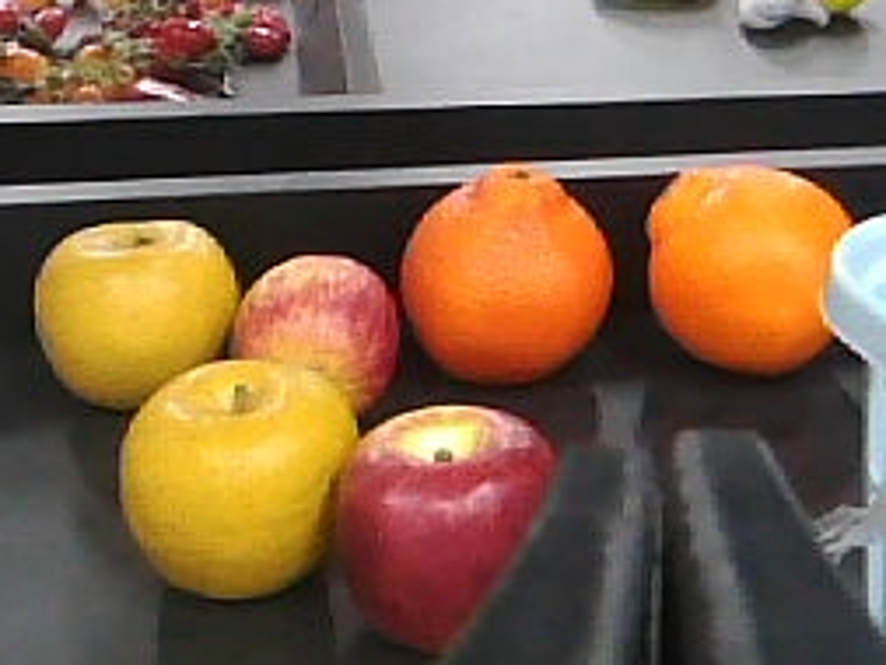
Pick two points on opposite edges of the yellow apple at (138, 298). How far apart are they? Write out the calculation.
Physical size ≈ 8.0 cm
Edges: (47, 354), (220, 248)
Size in the image = √((220 - 47)² + (354 - 248)²) = 203 px
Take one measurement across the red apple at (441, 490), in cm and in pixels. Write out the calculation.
Physical size ≈ 7.9 cm
Edges: (364, 613), (493, 409)
Size in the image = √((493 - 364)² + (613 - 409)²) = 241 px
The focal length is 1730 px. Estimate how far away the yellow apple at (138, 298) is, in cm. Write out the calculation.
Depth = focal length × physical size / size in the image = 1730 × 8.0 / 203 = 68.2 cm
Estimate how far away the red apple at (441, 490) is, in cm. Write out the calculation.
Depth = focal length × physical size / size in the image = 1730 × 7.9 / 241 = 56.7 cm
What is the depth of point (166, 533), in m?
0.589
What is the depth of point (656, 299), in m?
0.774
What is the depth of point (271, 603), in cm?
61.1
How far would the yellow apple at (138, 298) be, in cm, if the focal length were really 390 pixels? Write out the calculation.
Depth = focal length × physical size / size in the image = 390 × 8.0 / 203 = 15.4 cm
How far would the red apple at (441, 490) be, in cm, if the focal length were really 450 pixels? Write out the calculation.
Depth = focal length × physical size / size in the image = 450 × 7.9 / 241 = 14.8 cm
